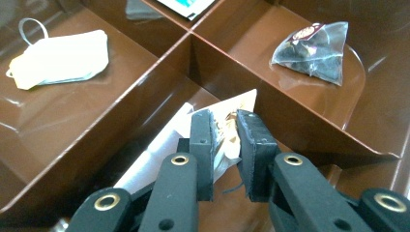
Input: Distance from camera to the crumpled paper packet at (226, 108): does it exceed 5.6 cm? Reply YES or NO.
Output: YES.
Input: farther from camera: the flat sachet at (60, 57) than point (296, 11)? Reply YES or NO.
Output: NO.
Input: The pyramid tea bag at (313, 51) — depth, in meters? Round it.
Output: Around 0.16 m.
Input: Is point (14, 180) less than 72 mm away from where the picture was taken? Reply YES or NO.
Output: NO.
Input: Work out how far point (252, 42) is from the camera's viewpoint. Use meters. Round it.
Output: Around 0.18 m.
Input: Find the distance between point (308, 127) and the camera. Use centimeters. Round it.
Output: Around 12 cm.
